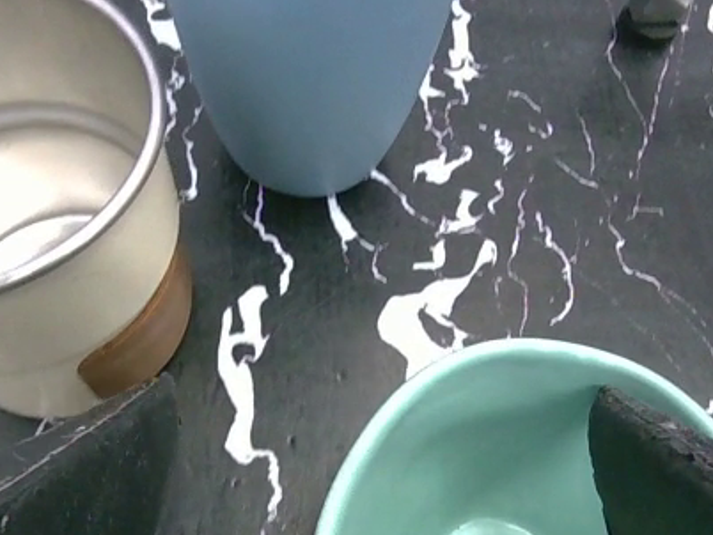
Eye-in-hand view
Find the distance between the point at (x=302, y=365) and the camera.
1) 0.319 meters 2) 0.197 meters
2
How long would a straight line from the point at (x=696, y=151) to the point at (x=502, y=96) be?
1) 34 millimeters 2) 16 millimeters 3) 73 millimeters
3
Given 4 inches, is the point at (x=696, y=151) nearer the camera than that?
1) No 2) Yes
1
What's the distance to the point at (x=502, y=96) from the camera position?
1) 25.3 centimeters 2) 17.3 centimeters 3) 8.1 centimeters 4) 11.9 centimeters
1
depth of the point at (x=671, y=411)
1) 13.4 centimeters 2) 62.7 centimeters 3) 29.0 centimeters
1
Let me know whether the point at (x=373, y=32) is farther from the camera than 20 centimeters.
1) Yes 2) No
2
